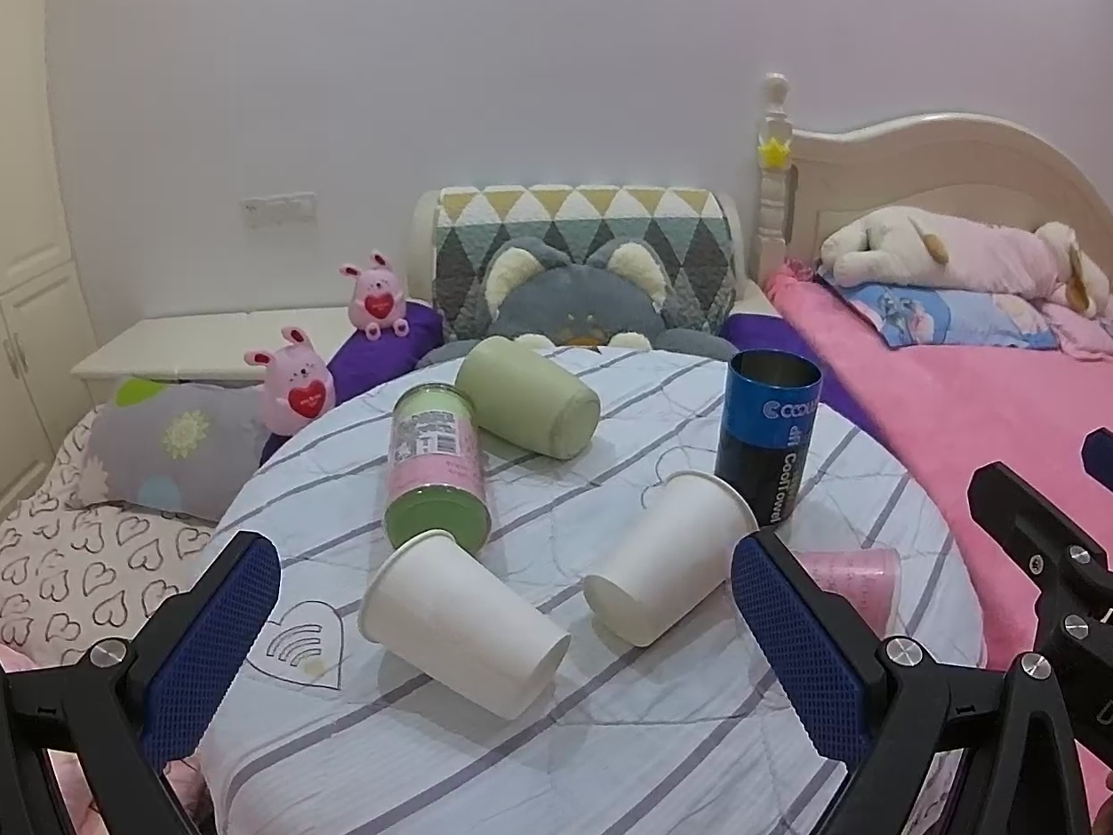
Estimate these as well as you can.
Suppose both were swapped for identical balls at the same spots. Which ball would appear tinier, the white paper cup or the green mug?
the green mug
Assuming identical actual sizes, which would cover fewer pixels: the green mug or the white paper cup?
the green mug
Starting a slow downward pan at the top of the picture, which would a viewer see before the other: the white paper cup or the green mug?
the green mug
